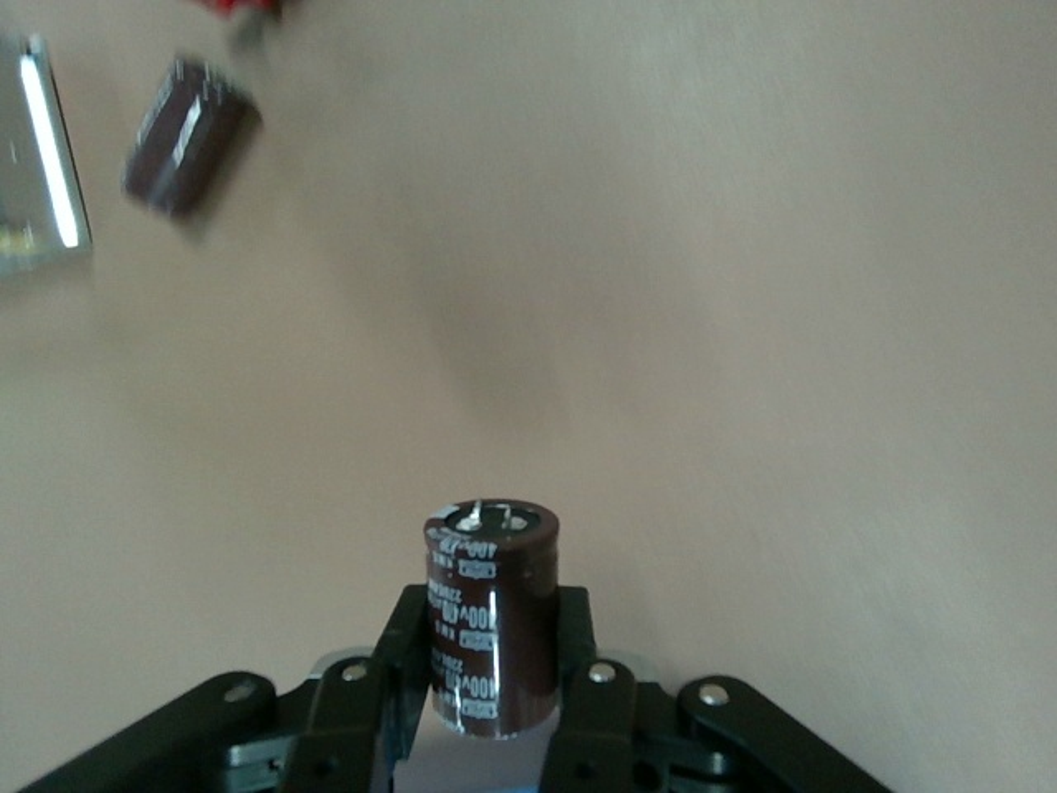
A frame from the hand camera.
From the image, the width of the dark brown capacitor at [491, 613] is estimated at 3 cm.
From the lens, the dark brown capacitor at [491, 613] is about 13 cm away.
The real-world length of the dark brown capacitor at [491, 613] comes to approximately 5 cm.
